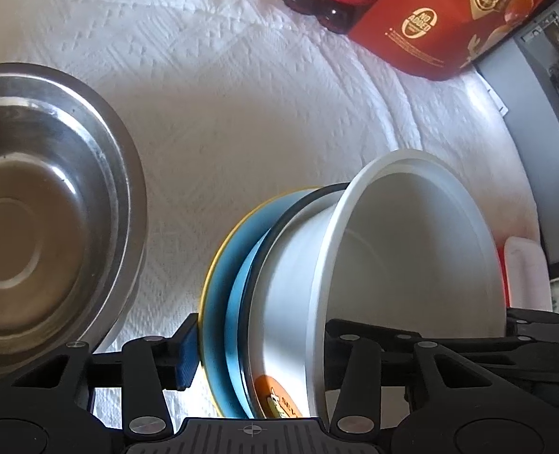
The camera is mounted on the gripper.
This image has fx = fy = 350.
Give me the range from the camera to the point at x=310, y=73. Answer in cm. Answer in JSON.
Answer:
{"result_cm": 31.4}
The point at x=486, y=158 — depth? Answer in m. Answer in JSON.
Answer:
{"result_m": 0.419}
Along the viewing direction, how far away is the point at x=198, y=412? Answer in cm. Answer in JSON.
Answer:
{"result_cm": 18.1}
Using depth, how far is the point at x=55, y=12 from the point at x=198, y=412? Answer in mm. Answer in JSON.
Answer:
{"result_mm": 321}
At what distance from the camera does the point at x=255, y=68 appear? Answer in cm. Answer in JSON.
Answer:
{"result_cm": 28.7}
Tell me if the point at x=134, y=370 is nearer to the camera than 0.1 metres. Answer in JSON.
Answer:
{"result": true}
